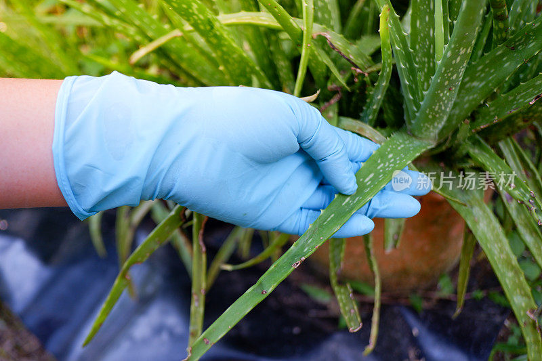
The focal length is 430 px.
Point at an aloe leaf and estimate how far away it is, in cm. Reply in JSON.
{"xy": [317, 233], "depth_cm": 23.5}
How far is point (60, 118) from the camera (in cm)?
24.5
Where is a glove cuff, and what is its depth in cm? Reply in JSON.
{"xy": [60, 150], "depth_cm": 24.4}
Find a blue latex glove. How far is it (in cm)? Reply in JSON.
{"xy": [210, 153], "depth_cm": 26.2}
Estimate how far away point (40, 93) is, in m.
0.250
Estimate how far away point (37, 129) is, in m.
0.246
